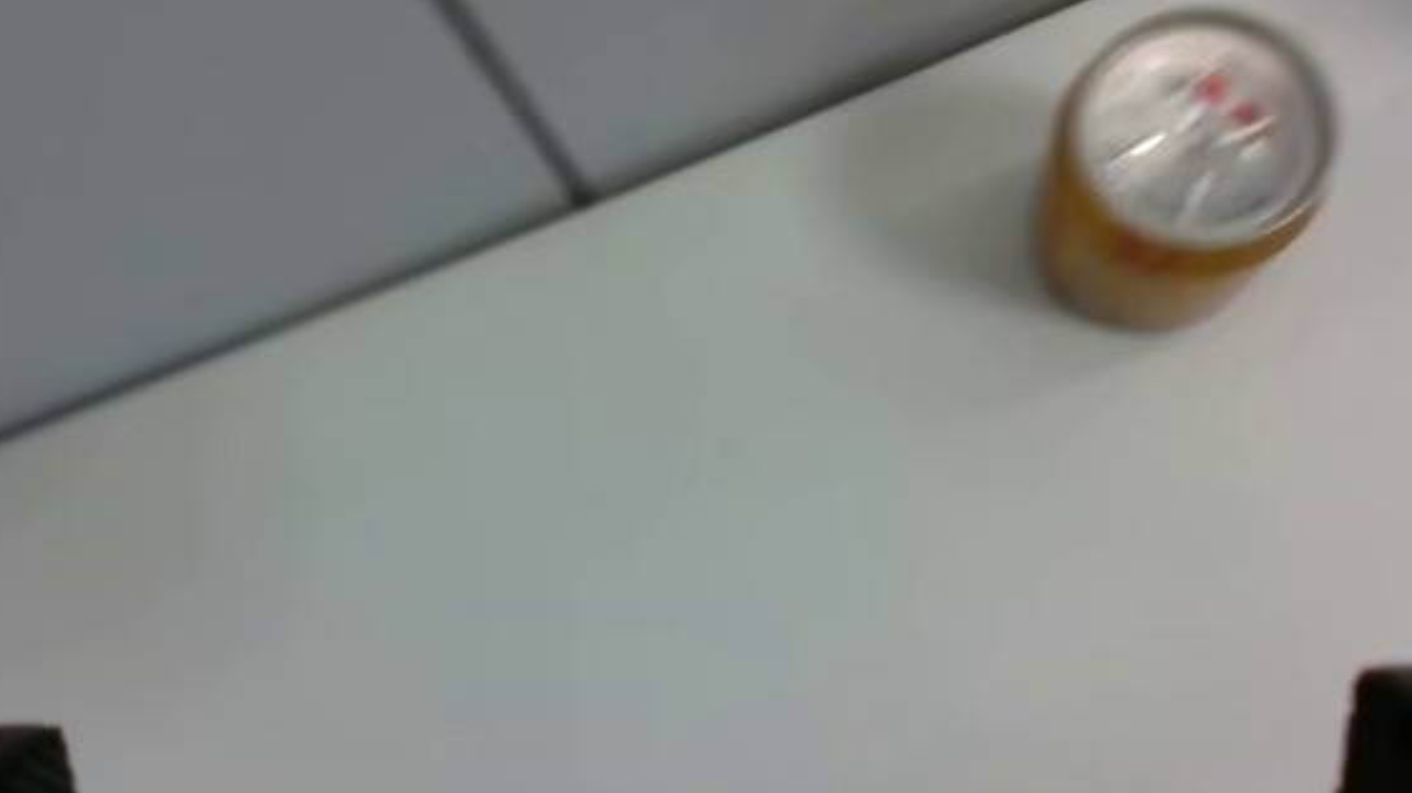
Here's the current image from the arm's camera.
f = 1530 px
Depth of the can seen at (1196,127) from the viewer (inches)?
14.5 in or so.

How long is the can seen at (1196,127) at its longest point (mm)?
85 mm.

